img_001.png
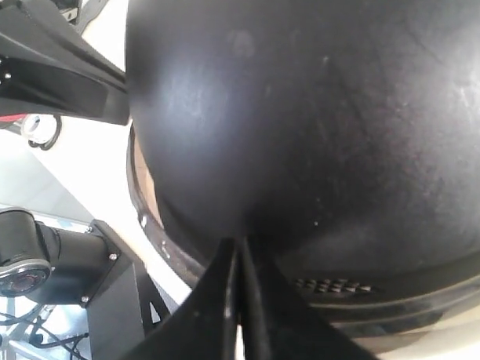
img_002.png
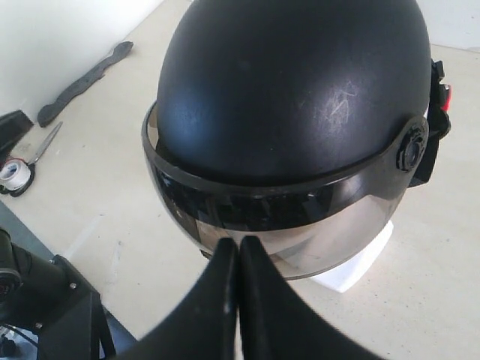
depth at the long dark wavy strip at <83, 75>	94 cm
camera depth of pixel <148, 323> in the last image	54 cm
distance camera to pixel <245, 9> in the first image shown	11 cm
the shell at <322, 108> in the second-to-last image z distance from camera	10 cm
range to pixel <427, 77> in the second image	26 cm
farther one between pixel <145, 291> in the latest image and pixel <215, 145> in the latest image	pixel <145, 291> in the latest image
